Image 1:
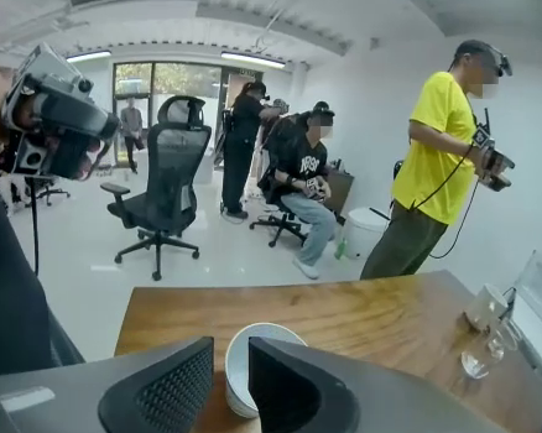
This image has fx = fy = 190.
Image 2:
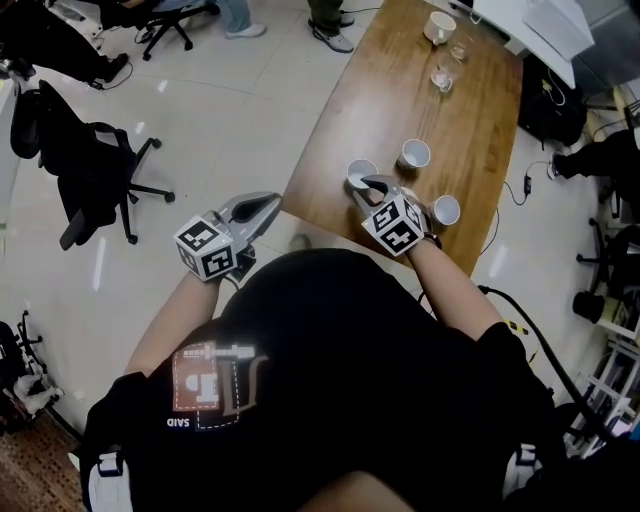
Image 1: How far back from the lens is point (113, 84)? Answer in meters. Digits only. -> 2.75
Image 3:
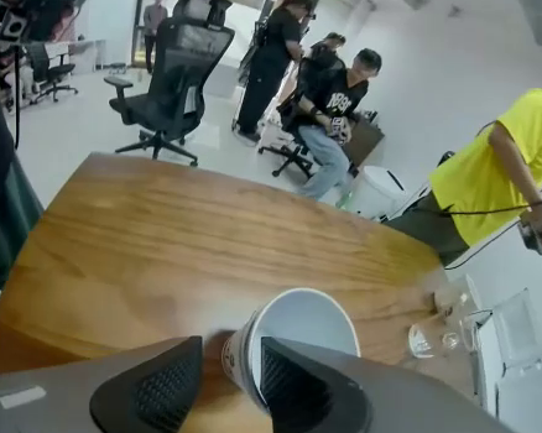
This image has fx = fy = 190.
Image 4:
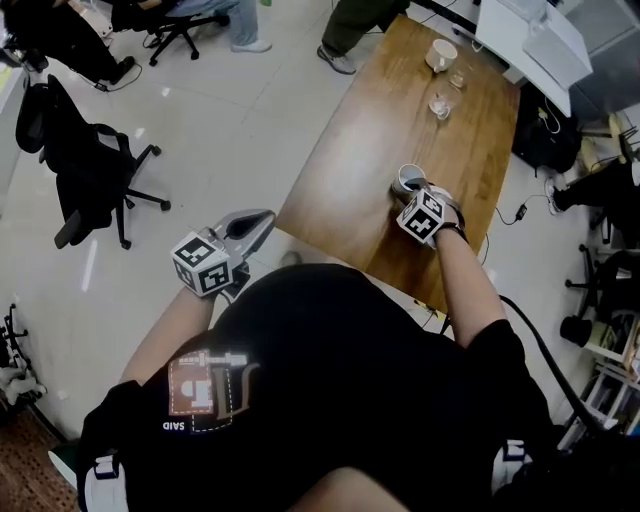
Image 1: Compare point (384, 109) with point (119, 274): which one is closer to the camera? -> point (119, 274)
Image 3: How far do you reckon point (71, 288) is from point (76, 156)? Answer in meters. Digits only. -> 1.70
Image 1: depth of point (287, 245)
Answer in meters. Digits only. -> 1.99
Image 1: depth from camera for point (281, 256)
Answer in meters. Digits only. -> 1.78
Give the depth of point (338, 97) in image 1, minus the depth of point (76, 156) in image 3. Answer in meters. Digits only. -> 2.00
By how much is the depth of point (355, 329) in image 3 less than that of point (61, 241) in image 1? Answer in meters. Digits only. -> 0.83
